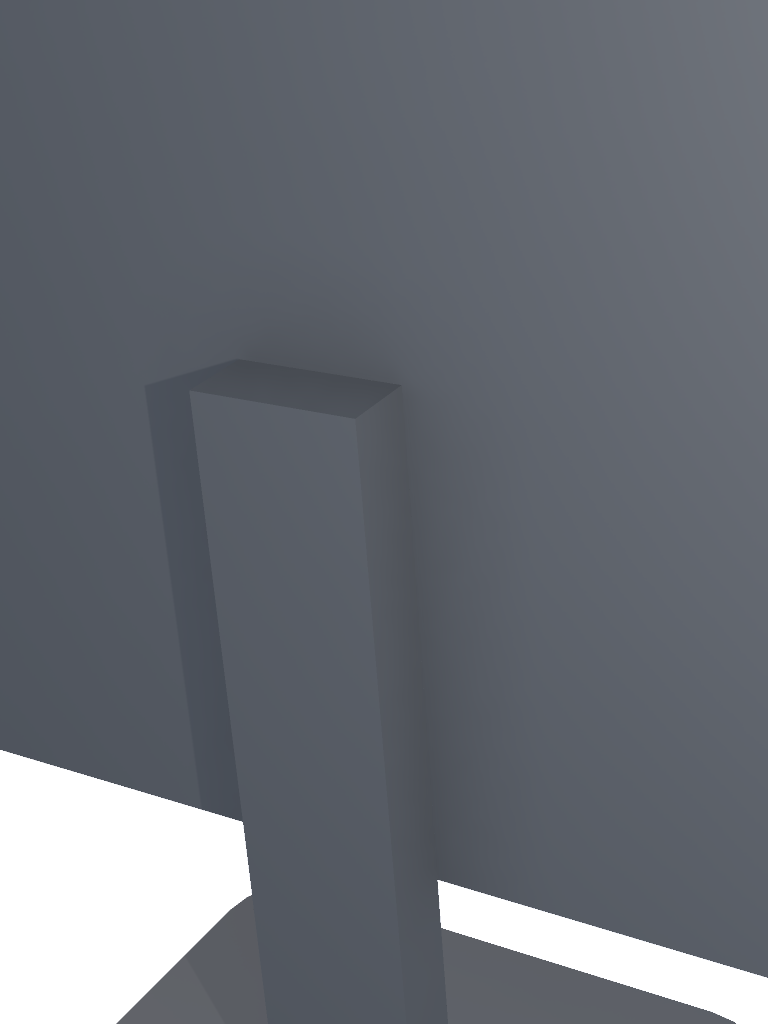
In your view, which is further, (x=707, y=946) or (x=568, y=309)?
(x=707, y=946)

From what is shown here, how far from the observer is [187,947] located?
775mm

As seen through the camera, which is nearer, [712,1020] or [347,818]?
[347,818]

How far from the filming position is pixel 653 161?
481 mm

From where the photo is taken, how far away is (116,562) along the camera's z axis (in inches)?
25.15

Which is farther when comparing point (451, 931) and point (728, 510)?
point (451, 931)

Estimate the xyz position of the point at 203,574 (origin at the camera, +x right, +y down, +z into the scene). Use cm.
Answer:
(-5.7, 2.0, 62.1)

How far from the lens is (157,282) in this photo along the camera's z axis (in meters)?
0.580

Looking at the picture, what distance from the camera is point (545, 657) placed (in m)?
0.563

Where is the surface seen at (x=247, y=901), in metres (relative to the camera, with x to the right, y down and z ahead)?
(-0.054, 0.155, 0.783)

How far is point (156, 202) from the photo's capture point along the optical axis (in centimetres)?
56.7

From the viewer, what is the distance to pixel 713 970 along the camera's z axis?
2.430 feet

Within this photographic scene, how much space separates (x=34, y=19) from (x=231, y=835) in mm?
397

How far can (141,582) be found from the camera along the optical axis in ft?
2.089

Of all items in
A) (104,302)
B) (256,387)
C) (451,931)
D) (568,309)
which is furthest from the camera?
(451,931)

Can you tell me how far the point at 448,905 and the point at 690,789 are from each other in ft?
0.826

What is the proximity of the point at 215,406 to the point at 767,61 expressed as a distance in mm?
183

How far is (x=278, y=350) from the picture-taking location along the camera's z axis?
56.7 cm

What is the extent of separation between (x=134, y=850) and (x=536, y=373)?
390 millimetres

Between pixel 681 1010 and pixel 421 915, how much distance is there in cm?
14.2

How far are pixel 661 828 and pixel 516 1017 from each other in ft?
0.565

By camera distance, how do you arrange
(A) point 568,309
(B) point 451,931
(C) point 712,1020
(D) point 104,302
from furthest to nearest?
(B) point 451,931 > (C) point 712,1020 > (D) point 104,302 > (A) point 568,309

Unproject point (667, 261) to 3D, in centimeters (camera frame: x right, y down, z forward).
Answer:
(7.1, -6.3, 49.0)
